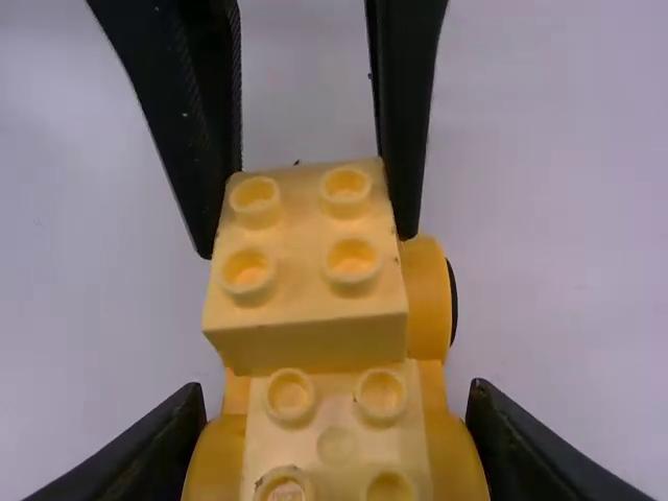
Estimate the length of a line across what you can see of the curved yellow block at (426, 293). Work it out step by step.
Real size: about 3.0 cm
Edges: (422, 236), (431, 359)
Apparent size = sqrt((431 - 422)^2 + (359 - 236)^2) = 123 px
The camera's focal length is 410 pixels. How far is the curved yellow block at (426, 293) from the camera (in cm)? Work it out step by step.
Depth = focal length * real size / apparent size = 410 * 3.0 / 123 = 10.0 cm
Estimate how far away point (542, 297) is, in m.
0.128
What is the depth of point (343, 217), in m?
0.073
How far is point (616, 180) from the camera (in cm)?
15.6
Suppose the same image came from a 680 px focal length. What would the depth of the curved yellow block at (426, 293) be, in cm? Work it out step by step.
Depth = focal length * real size / apparent size = 680 * 3.0 / 123 = 16.6 cm
